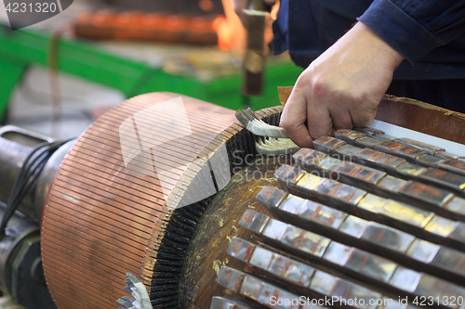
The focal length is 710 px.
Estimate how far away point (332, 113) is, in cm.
98.8
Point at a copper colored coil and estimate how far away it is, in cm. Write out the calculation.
Location: (110, 208)
Edge pixels: (58, 306), (173, 95)
Size in pixels = sqrt((173 - 58)**2 + (306 - 95)**2) = 240 px
Physical size ~ 36.0 cm
Distance from the camera = focal length * physical size / size in pixels = 710 * 36.0 / 240 = 106.5 cm
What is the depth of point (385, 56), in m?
0.97
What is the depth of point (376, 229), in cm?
82.9
